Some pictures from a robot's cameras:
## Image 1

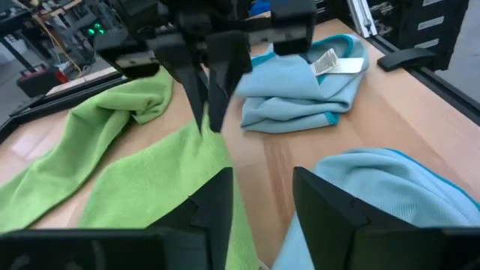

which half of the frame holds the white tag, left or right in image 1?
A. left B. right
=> B
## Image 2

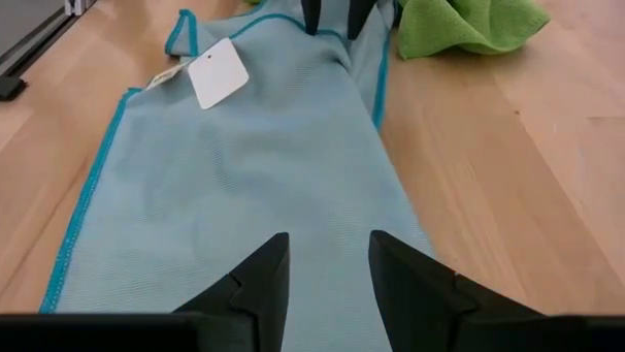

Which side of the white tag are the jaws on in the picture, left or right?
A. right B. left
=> A
